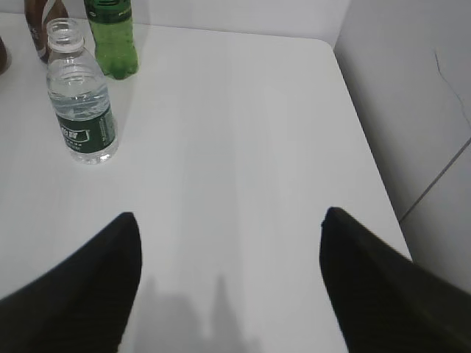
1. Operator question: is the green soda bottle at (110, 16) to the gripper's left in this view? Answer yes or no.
Yes
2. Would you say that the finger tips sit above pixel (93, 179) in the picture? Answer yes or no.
No.
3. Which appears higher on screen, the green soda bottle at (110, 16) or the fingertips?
The green soda bottle at (110, 16) is higher in the photo.
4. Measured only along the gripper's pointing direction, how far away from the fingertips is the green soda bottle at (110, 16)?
402 millimeters ahead.
